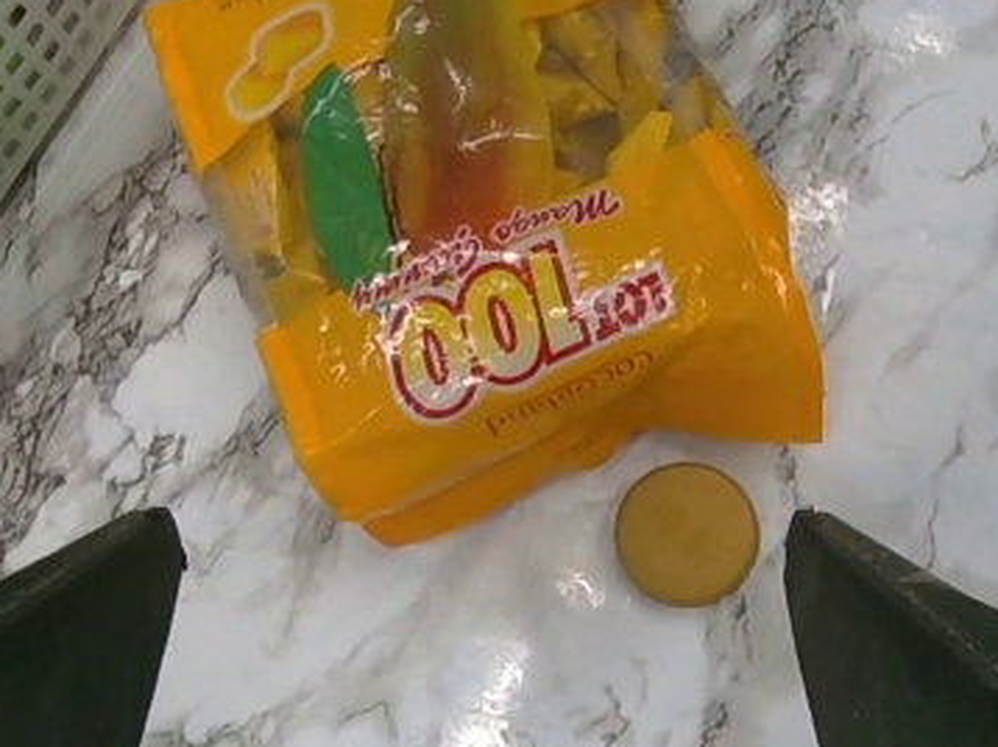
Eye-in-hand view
If the golden-orange round plastic screw cap near (687, 519) were nudged slightly to the left from the camera's view, would the golden-orange round plastic screw cap near (687, 519) and the orange snack packet near (505, 227) end up closer together or further apart? closer together
From the camera's view, is the claim 'the golden-orange round plastic screw cap near (687, 519) is not left of the orange snack packet near (505, 227)' mistaken? no
